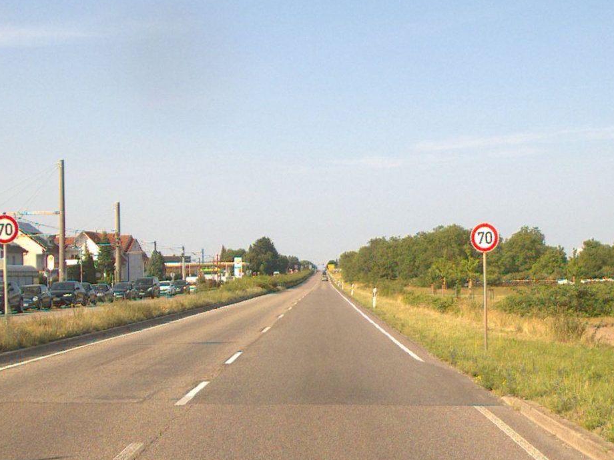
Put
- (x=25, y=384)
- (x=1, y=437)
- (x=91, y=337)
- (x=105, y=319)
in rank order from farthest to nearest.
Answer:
(x=105, y=319)
(x=91, y=337)
(x=25, y=384)
(x=1, y=437)

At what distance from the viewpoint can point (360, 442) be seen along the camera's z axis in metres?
10.2

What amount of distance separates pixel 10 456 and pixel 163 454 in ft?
4.33

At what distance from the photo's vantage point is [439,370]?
1838 cm

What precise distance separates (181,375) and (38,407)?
4.62m

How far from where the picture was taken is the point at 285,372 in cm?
1817

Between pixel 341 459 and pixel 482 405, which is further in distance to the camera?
pixel 482 405

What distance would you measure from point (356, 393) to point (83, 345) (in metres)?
12.1

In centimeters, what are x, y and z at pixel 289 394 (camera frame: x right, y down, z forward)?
(-23, 211, 1448)

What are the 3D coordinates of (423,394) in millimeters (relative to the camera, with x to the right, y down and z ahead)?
(1590, 2141, 14622)

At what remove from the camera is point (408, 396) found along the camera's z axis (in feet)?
46.9

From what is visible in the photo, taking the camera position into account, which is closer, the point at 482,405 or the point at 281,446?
the point at 281,446

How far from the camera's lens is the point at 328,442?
401 inches

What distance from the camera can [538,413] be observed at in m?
11.7

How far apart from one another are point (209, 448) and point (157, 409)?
285cm

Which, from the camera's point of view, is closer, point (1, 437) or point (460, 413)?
point (1, 437)

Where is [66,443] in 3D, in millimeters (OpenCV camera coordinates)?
(-2237, 1900, 10074)

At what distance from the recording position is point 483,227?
22.8 meters

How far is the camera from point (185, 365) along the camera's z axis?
19.4 meters

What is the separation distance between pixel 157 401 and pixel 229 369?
5.47 m

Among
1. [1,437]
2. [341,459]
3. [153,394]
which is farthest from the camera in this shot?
[153,394]

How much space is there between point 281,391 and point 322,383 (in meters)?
1.36

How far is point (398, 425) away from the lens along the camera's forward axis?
11439 mm
